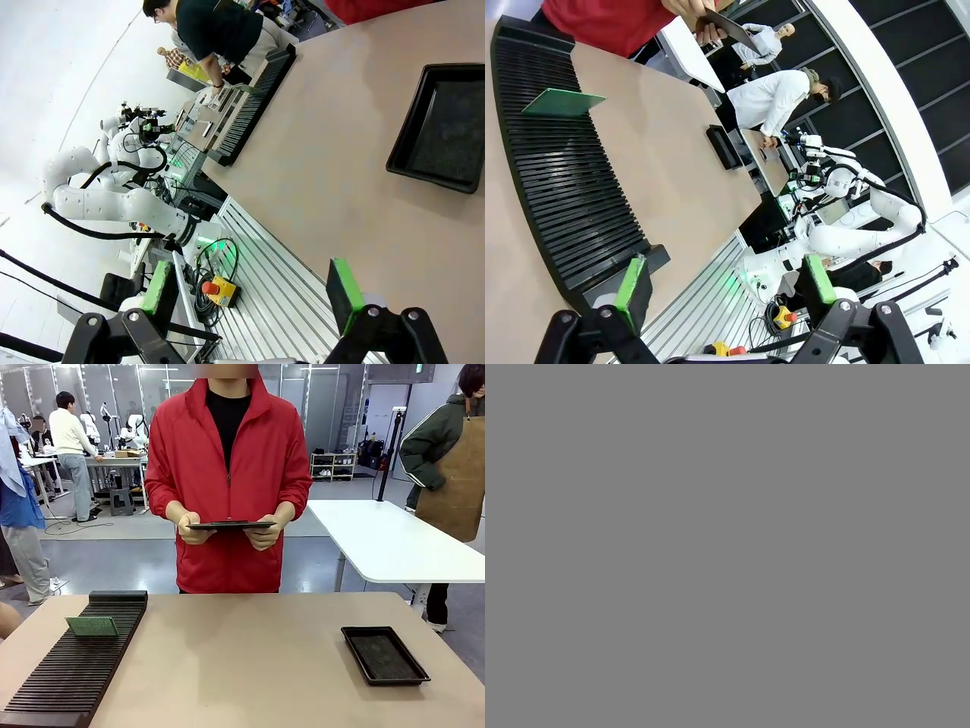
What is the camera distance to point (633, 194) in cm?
49.1

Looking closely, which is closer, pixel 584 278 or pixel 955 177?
pixel 584 278

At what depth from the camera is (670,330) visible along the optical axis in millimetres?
581

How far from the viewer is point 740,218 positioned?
0.89 metres

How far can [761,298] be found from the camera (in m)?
1.01

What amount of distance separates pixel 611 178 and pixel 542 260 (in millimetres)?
188

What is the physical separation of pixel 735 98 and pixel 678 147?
1.59 metres

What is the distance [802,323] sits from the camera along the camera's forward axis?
1187mm

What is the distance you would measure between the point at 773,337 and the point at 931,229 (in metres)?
4.42

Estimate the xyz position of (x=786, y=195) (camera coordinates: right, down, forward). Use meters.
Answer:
(0.485, 0.081, 2.220)

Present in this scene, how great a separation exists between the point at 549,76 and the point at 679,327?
2.017 ft

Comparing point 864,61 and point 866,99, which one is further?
point 866,99

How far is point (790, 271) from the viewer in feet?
3.33

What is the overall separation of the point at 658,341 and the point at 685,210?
309 mm

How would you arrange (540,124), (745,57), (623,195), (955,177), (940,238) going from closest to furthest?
(540,124)
(623,195)
(745,57)
(940,238)
(955,177)

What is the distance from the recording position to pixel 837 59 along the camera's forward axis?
430.6 cm

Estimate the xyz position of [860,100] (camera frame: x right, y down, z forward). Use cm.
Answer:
(238.4, -151.7, 435.6)

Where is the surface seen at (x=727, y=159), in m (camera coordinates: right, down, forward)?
(0.000, -0.095, 0.983)

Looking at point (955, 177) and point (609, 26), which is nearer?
point (609, 26)

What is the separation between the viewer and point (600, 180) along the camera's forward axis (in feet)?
1.30

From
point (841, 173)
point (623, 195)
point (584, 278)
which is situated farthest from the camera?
point (841, 173)

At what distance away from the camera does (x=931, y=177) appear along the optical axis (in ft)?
12.77

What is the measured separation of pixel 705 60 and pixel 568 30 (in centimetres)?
119.2
